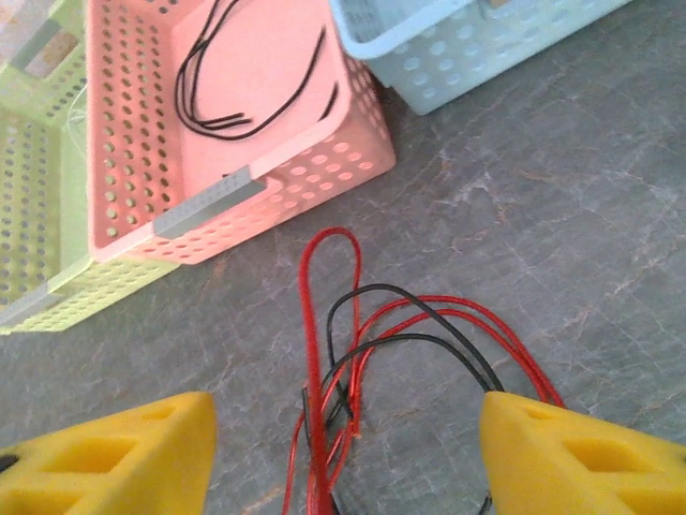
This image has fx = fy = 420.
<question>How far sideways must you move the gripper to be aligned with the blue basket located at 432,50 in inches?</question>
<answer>1.7 inches to the right</answer>
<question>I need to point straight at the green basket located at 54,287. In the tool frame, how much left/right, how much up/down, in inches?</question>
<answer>8.5 inches to the left; 3.2 inches down</answer>
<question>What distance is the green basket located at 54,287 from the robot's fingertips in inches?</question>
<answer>~11.9 inches</answer>
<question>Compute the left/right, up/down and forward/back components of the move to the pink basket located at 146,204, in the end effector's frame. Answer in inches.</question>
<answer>6.4 inches to the left; 1.5 inches down; 9.8 inches forward</answer>
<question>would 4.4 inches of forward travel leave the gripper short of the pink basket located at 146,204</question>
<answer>Yes</answer>
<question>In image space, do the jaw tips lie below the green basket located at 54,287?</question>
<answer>Yes</answer>
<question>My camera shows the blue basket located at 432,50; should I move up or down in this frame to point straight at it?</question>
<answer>Up</answer>
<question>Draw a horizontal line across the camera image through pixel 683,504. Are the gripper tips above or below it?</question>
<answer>Above</answer>
